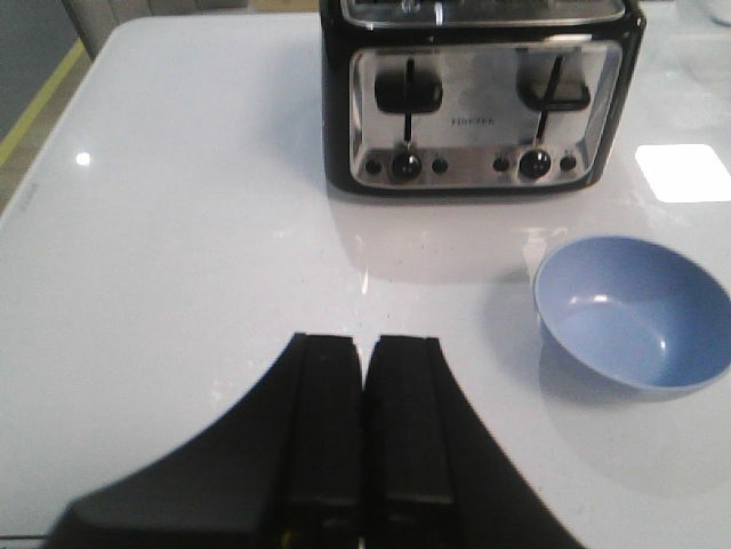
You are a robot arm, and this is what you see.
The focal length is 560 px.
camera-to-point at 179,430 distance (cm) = 39
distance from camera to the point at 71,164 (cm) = 59
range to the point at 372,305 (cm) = 46
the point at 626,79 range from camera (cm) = 45
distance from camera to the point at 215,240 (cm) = 51
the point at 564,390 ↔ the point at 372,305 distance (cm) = 16
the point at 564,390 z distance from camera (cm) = 40
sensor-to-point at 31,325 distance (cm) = 45
